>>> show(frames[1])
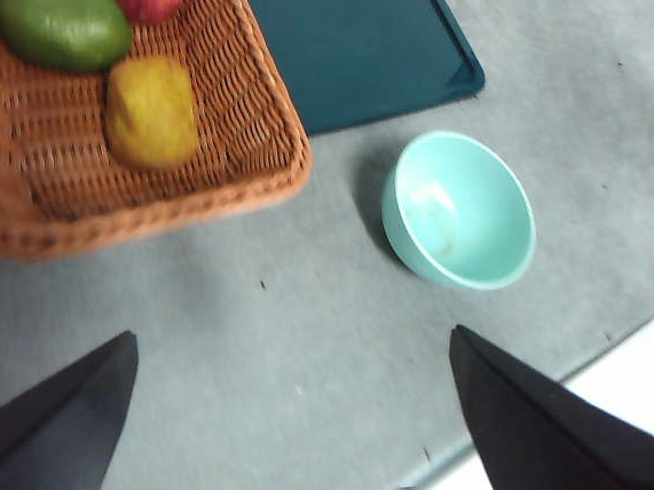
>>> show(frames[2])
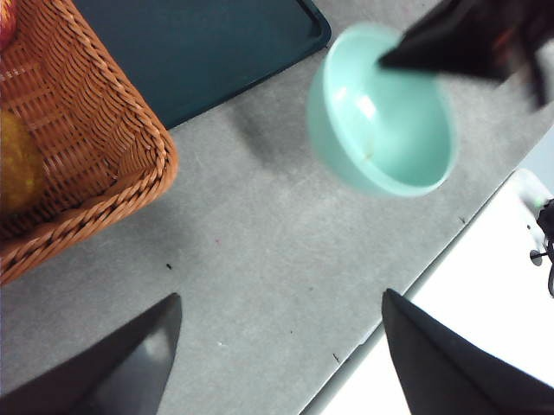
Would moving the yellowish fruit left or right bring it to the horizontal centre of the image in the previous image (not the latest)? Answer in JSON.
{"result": "right"}
